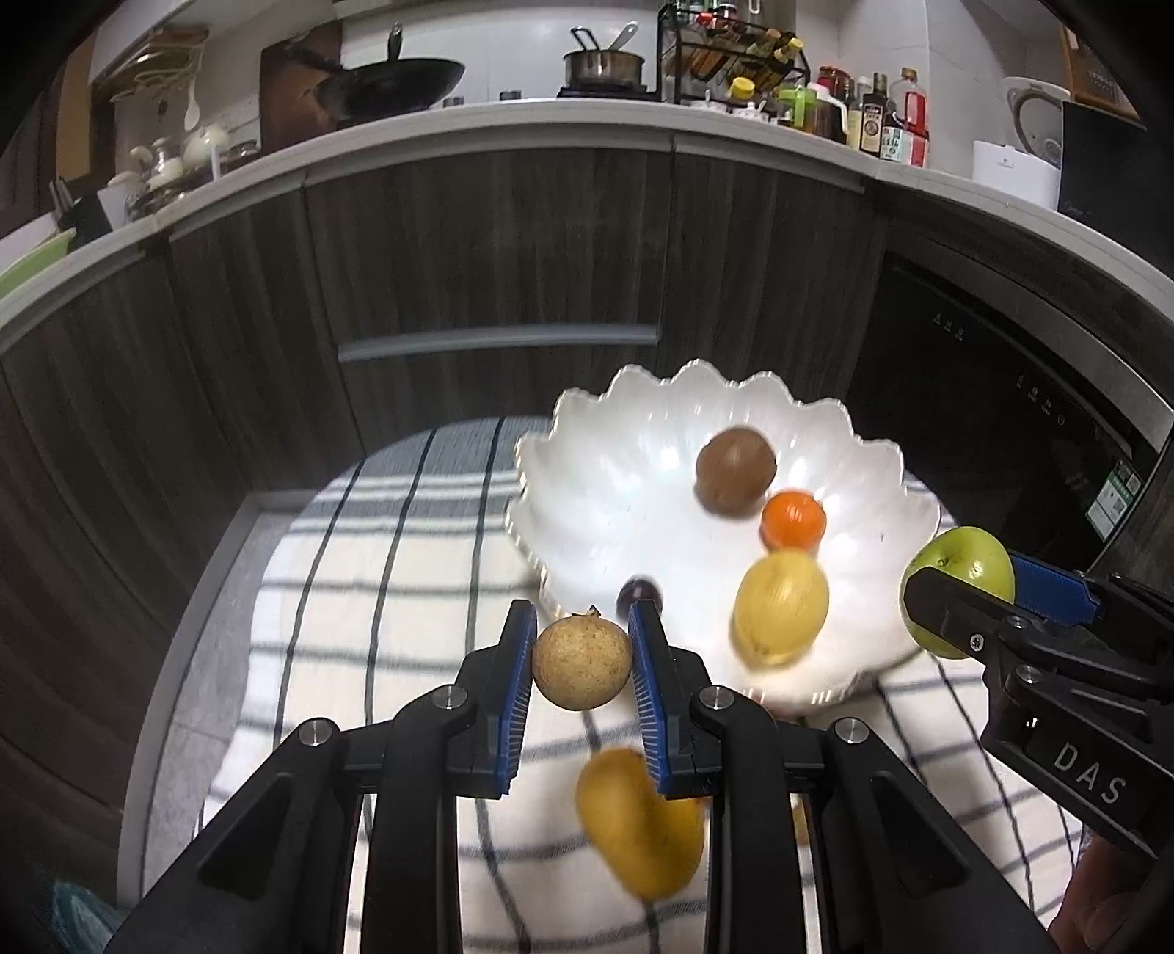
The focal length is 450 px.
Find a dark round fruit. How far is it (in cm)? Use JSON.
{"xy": [735, 465], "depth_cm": 30.0}
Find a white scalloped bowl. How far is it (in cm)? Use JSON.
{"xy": [605, 511], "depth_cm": 32.1}
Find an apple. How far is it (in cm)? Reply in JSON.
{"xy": [968, 555], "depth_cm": 10.2}
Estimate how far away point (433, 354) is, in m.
0.744
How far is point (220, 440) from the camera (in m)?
0.800
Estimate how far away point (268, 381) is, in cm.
73.6
